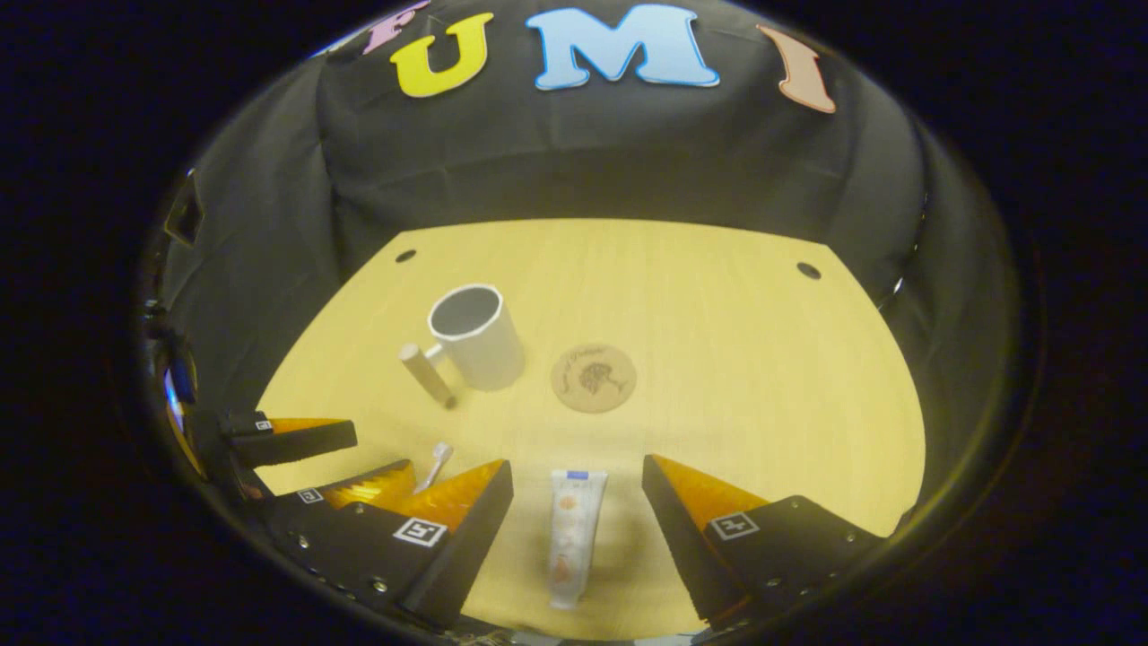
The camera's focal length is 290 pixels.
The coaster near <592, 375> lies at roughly 31.2 centimeters from the camera.
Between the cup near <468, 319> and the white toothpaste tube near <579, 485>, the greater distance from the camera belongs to the cup.
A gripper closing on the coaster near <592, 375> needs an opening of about 9.1 centimeters.
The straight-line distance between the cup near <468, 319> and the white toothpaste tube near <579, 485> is 22.6 centimeters.
